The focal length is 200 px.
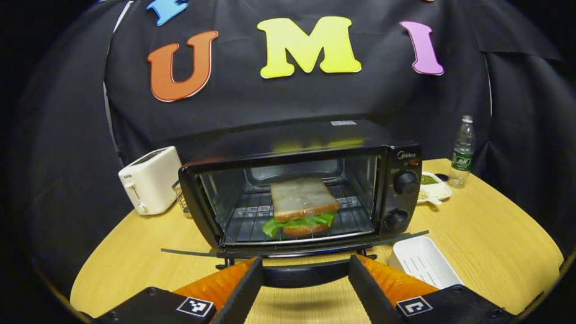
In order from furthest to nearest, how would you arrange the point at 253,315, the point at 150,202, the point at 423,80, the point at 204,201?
the point at 423,80 > the point at 150,202 > the point at 204,201 > the point at 253,315

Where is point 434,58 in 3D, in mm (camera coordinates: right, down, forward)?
(535, -471, 498)

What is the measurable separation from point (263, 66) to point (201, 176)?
0.482m

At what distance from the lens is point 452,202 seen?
0.332m

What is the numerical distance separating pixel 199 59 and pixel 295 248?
0.707 meters

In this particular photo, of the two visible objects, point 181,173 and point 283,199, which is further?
point 283,199

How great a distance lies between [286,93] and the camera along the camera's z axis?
0.596 metres

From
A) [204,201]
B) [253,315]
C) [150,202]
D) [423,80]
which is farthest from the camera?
[423,80]

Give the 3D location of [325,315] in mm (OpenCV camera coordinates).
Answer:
(42, 220, 176)

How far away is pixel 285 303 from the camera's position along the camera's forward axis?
0.675 ft

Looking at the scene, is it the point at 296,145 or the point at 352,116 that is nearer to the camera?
the point at 296,145

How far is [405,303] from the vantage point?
54mm

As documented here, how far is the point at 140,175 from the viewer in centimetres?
40.3

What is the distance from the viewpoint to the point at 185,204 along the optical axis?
45.9 centimetres

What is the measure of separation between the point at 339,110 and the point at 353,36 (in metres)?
0.313

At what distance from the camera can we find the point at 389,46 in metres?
0.510

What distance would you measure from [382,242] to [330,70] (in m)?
0.565

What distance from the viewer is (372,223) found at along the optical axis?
276 millimetres

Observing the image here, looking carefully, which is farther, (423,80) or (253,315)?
(423,80)

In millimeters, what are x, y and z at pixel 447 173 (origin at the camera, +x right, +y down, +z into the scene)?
(466, 30, 444)

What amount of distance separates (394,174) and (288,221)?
0.169m

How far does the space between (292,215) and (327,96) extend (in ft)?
1.537

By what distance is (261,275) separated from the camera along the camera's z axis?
5.14 inches
